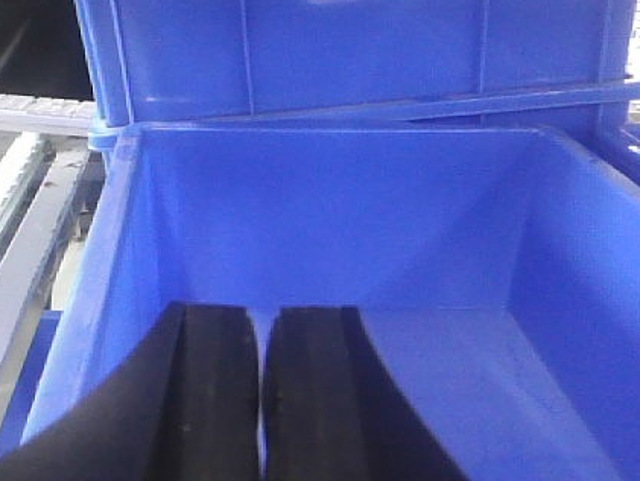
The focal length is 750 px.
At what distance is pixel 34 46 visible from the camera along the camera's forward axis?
99.9 cm

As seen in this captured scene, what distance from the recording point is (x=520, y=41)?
1.984 feet

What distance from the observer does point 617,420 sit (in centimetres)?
51.9

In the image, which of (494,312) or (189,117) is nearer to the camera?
(189,117)

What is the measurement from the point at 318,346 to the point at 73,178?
2.505 feet

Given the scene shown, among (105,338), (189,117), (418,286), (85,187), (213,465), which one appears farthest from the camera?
(85,187)

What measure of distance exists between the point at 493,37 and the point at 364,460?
1.845ft

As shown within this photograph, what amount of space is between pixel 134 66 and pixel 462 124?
0.883 ft

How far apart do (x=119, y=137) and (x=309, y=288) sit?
0.206 meters

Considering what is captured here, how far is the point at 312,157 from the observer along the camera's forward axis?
1.954 ft

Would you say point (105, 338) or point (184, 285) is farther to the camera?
point (184, 285)

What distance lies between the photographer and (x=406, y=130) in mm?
599

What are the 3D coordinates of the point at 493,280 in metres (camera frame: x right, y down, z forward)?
(0.145, 0.033, 0.663)

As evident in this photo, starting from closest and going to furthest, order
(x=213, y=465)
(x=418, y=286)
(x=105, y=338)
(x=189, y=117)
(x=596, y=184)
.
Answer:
(x=213, y=465)
(x=105, y=338)
(x=596, y=184)
(x=189, y=117)
(x=418, y=286)

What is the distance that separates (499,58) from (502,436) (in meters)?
0.285

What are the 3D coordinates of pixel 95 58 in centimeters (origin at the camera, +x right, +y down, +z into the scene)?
(-17.3, -14.0, 55.8)

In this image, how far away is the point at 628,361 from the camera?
1.654ft

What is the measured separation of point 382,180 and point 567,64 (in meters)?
0.175

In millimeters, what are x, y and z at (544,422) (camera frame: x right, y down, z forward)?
(155, 125, 559)

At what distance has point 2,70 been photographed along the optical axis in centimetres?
100.9

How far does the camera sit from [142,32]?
555 millimetres

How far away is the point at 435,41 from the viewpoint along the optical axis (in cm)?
59.4
